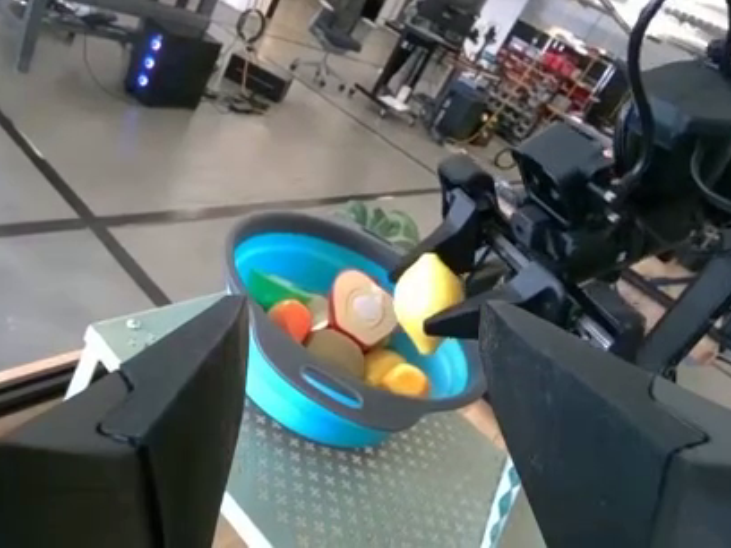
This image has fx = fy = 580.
the blue bowl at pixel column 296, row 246 ahead of fingertips along the tool axis:
0.326 meters.
the blue bowl left/right of gripper:
Left.
